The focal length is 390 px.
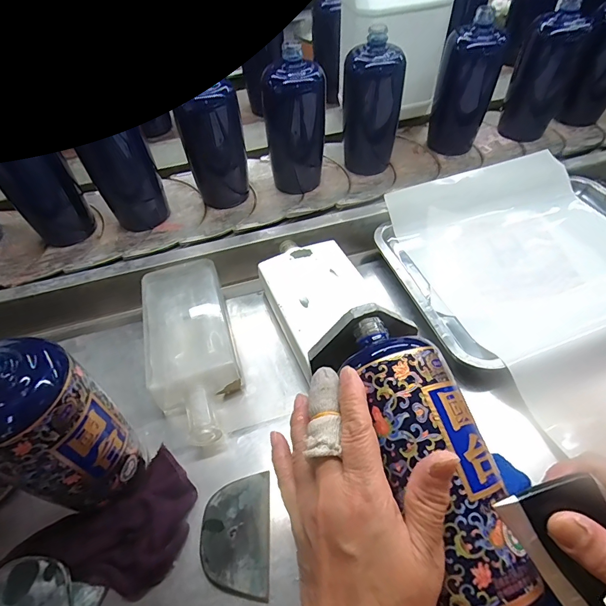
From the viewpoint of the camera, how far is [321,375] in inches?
10.63

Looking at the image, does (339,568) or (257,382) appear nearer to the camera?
(339,568)

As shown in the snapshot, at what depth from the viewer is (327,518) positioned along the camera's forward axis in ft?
0.692

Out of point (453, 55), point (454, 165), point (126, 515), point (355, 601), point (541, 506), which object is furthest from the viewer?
point (454, 165)

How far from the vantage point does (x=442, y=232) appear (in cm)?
55.3

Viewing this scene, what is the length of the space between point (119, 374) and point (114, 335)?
61mm

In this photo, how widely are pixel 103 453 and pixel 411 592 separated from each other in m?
0.233

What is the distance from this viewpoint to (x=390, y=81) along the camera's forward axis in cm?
53.1

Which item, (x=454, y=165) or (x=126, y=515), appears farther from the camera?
(x=454, y=165)

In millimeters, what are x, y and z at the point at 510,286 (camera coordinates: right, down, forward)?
(254, -20, 478)

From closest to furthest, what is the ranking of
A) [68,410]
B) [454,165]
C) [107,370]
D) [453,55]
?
[68,410] → [107,370] → [453,55] → [454,165]

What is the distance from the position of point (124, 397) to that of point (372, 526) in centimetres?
32.3

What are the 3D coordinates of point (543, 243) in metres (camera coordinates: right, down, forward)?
(0.314, -0.078, 0.507)

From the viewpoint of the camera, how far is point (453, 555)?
21.2 centimetres

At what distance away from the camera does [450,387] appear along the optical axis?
0.849 feet

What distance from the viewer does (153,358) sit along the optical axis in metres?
0.399

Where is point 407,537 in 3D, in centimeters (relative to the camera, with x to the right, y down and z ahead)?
(5.4, 12.0, 20.0)

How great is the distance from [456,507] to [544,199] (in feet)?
1.717

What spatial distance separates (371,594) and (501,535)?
3.25 inches

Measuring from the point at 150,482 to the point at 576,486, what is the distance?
324 millimetres

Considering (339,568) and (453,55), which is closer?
(339,568)

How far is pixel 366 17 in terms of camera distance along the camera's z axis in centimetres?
57.5

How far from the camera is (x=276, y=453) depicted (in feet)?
0.912
